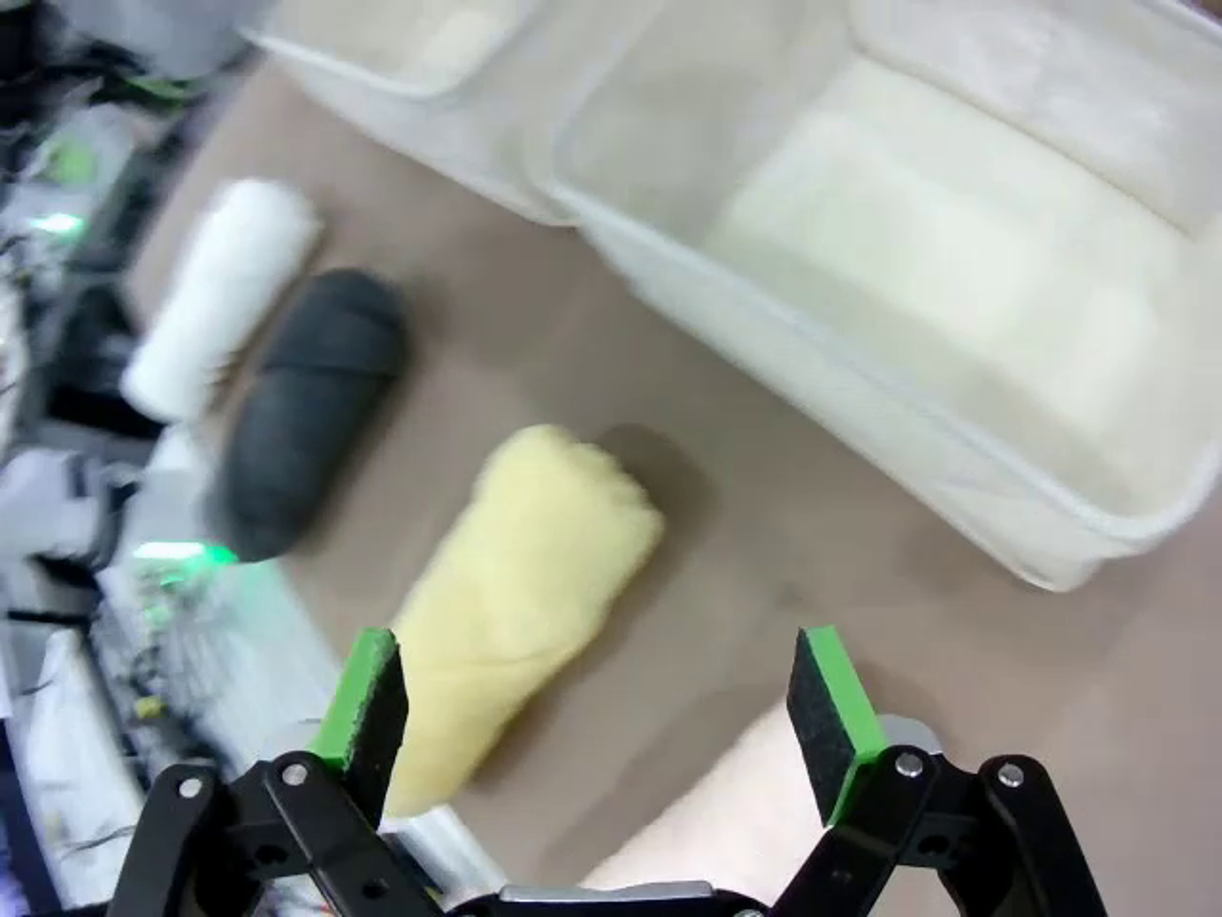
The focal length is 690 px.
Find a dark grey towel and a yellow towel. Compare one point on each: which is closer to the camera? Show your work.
Dark grey towel: at (337, 354), depth ≈ 39.1 cm
Yellow towel: at (558, 530), depth ≈ 30.4 cm
Depths: 30.4 < 39.1
Answer: yellow towel
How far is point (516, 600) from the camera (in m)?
0.305
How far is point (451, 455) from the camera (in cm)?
41.8
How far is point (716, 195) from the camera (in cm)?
35.4
